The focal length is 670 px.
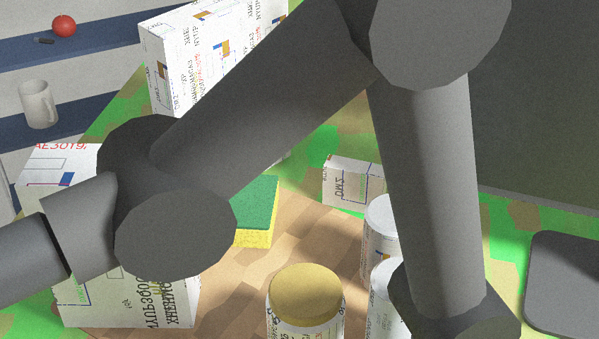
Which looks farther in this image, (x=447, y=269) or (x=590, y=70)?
(x=590, y=70)

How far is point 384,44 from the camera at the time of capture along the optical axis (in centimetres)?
30.7

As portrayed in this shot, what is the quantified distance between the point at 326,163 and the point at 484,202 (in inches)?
9.10

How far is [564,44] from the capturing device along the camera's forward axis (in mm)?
628

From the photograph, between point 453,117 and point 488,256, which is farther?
point 488,256

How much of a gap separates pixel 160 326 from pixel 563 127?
48.7cm

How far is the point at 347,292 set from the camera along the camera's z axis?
798 millimetres

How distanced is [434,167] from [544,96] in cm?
33.1

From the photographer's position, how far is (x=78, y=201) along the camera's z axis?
1.292ft

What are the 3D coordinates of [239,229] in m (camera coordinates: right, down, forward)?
(-0.075, 0.076, 0.838)

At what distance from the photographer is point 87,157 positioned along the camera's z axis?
25.99 inches

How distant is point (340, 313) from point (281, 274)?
0.07 meters

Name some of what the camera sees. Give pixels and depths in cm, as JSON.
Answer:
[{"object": "box", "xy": [351, 183], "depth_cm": 88.5}, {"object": "jar", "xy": [305, 304], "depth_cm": 65.8}, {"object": "sponge", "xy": [256, 212], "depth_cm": 85.3}]

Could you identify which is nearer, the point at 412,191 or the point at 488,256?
the point at 412,191

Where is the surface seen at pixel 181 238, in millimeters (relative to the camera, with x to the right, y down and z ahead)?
(-72, 42, 405)

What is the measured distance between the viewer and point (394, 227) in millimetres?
727

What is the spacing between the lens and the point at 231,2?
80.6 cm

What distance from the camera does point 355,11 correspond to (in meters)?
0.31
